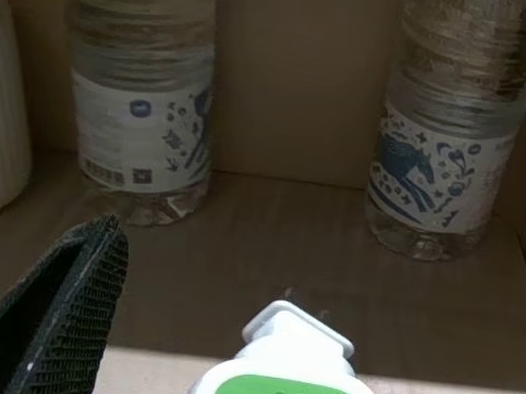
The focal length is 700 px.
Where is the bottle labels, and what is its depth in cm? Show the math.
Pixel: (428, 165)
Opposite edges: (376, 157), (496, 191)
Span in the image = sqrt((496 - 376)^2 + (191 - 157)^2) = 125 px
True span ≈ 6.1 cm
Distance from the camera = focal length * true span / span in the image = 700 * 6.1 / 125 = 34.2 cm
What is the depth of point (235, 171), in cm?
40.8
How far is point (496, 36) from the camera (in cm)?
28.7
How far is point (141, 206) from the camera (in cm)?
34.7
